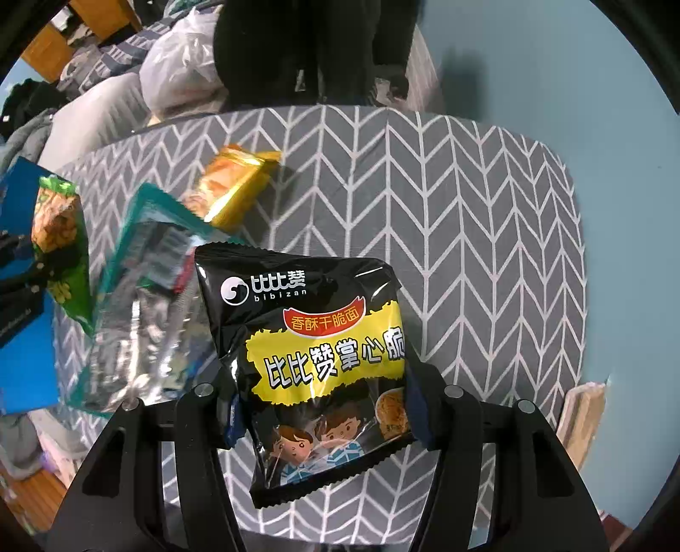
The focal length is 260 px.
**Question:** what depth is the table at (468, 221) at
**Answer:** 15.3 centimeters

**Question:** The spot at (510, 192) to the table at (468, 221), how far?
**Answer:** 4.9 centimeters

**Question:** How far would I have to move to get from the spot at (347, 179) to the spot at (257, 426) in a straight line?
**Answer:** 14.9 centimeters

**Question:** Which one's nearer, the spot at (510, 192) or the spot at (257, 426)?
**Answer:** the spot at (257, 426)

